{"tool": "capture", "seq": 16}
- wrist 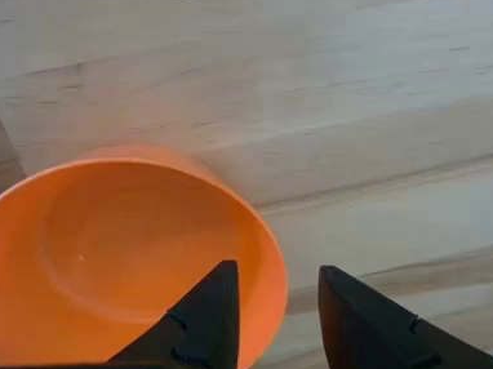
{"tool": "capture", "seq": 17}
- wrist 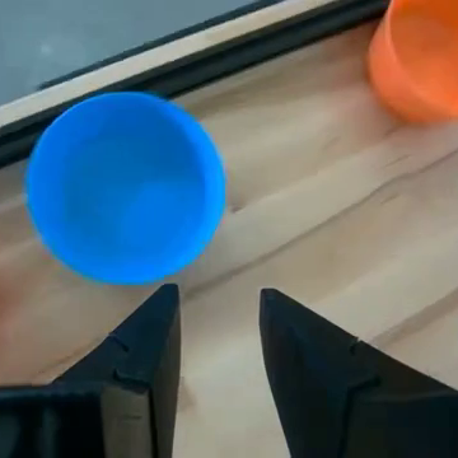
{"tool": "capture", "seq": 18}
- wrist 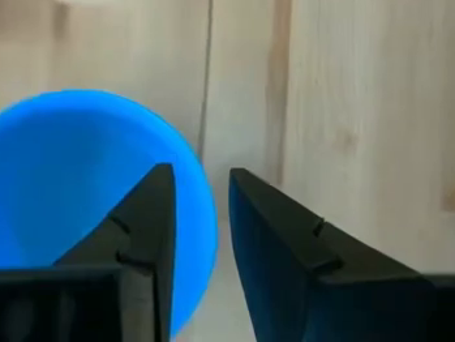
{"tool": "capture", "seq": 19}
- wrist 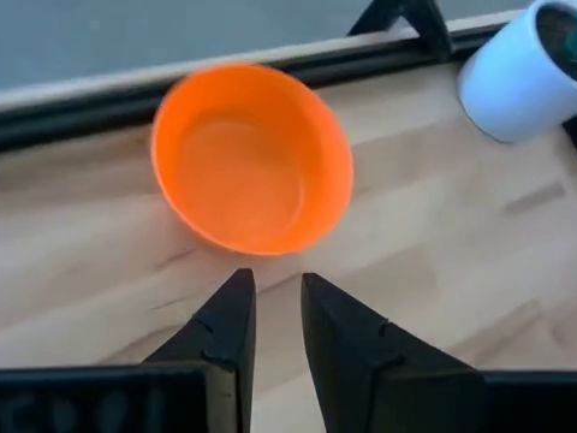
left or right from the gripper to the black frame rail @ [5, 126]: left
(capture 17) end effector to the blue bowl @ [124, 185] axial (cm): 18.7
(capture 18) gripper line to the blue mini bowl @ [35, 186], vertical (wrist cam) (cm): 5.6 down
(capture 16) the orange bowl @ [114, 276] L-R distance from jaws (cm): 7.4 left
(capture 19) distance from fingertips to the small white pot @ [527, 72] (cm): 30.7
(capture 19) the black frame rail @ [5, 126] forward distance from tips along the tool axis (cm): 13.1
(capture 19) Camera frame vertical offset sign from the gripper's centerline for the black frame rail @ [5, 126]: up
